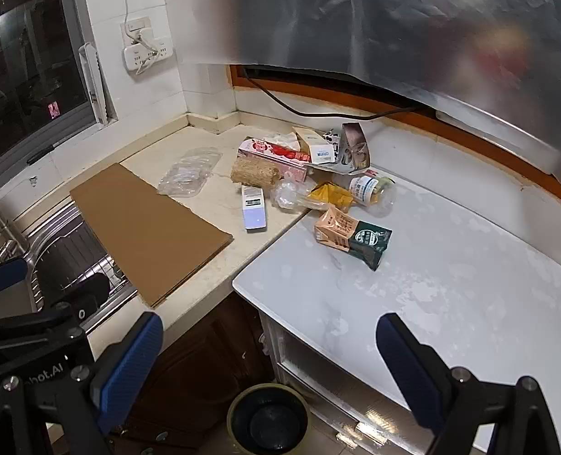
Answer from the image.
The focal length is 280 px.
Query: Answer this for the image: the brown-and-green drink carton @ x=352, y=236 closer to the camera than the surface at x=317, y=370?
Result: yes
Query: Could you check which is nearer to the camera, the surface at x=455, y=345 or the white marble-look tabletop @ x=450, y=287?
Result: surface at x=455, y=345
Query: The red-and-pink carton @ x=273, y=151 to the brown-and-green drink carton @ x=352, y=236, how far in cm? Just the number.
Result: 23.3
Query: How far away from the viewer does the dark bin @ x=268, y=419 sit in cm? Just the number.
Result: 78.7
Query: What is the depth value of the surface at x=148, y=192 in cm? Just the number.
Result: 53.8
